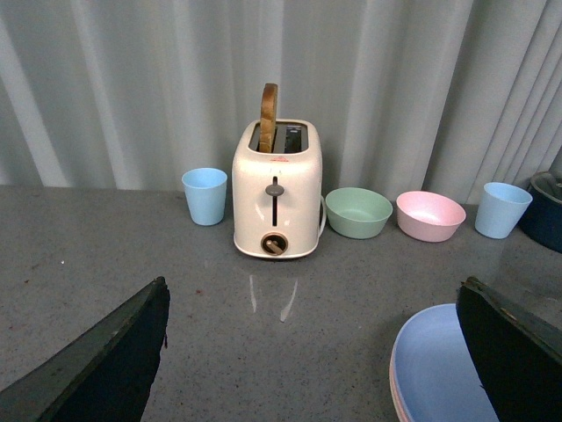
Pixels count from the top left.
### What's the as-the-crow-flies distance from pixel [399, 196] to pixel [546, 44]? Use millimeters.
340

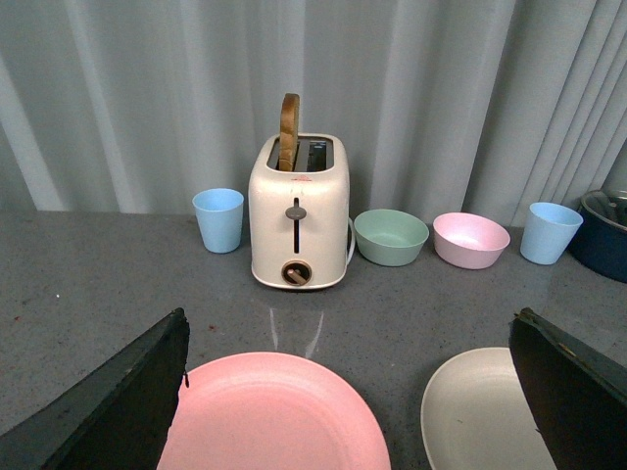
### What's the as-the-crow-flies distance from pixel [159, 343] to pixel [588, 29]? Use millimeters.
700

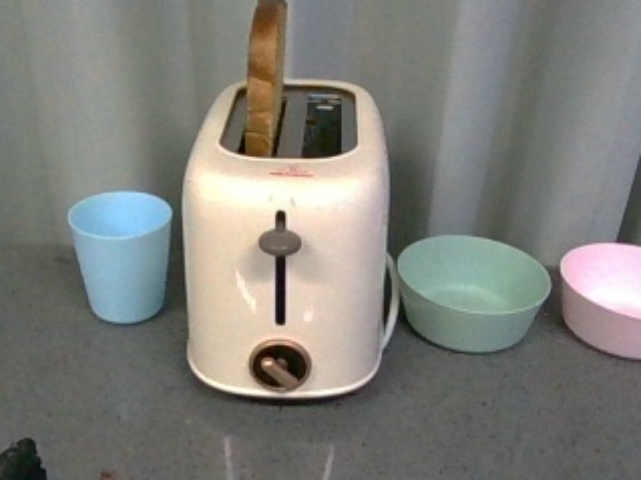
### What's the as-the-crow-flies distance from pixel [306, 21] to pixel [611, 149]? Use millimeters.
272

